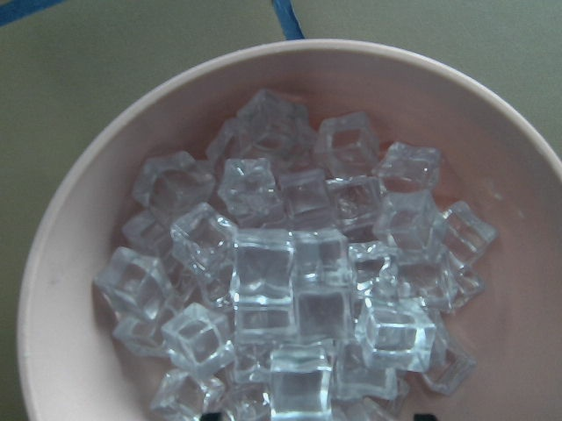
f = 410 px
Q: Is the distance from the camera to the spot at [272, 82] greater than the distance to the spot at [352, 166]?
(A) No
(B) Yes
A: (A) No
Q: Which one is farther, camera-wise: the spot at [169, 112] or the spot at [513, 203]?
(A) the spot at [513, 203]
(B) the spot at [169, 112]
A: (A) the spot at [513, 203]
Q: Estimate the true distance between the spot at [81, 360] and the spot at [272, 82].
(A) 4.4 centimeters
(B) 7.6 centimeters
(C) 13.0 centimeters
A: (C) 13.0 centimeters
Q: How far is the spot at [352, 166] from the spot at [513, 203]?
(A) 6.7 centimeters
(B) 3.4 centimeters
(C) 13.3 centimeters
A: (A) 6.7 centimeters
